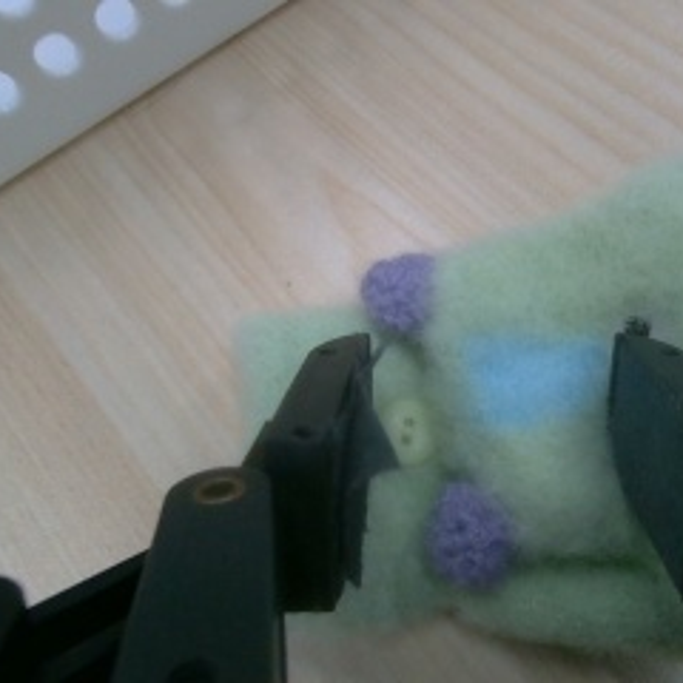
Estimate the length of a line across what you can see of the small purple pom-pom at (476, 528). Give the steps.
True size ~ 1.5 cm
Opposite edges: (450, 581), (491, 500)
Size in pixels = sqrt((491 - 450)**2 + (581 - 500)**2) = 91 px
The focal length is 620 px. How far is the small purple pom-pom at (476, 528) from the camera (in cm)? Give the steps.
Depth = focal length * true size / size in pixels = 620 * 1.5 / 91 = 10.2 cm
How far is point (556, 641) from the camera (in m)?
0.10
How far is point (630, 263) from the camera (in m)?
0.12
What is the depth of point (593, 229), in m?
0.12
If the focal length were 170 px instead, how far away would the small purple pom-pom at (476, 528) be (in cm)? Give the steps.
Depth = focal length * true size / size in pixels = 170 * 1.5 / 91 = 2.8 cm
